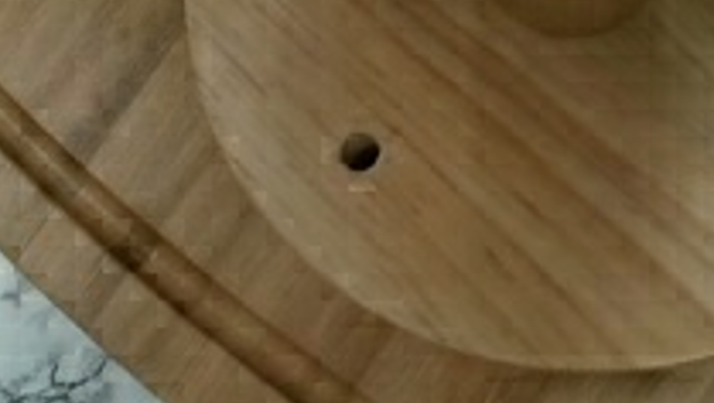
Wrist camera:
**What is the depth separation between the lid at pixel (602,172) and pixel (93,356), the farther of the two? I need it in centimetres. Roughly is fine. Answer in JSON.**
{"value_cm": 6}

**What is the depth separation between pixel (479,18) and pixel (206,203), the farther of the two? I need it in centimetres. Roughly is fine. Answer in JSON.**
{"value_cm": 3}

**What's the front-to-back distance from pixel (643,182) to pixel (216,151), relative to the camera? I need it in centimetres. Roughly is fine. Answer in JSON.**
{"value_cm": 4}

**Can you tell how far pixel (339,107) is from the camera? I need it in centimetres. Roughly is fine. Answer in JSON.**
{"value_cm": 19}

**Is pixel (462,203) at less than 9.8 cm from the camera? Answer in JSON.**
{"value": false}

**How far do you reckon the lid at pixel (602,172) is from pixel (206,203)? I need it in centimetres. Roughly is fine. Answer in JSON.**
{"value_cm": 8}

